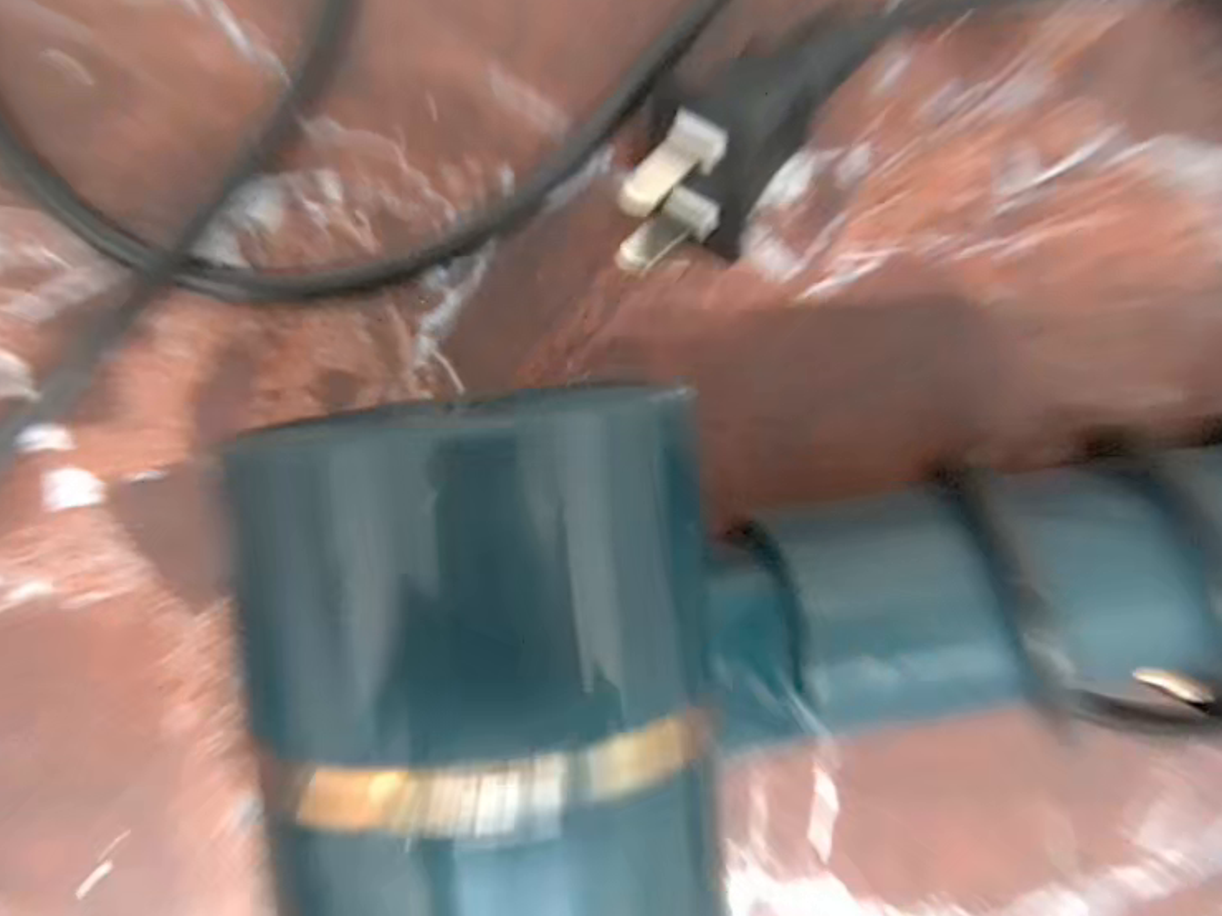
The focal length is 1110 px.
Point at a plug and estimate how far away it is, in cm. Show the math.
Location: (731, 124)
Endpoints: (635, 272), (787, 38)
Span in the image = sqrt((787 - 635)^2 + (272 - 38)^2) = 279 px
True span ≈ 4.6 cm
Distance from the camera = focal length * true span / span in the image = 1110 * 4.6 / 279 = 18.3 cm
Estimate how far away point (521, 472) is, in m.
0.13
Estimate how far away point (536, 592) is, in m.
0.13
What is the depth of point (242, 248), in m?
0.18
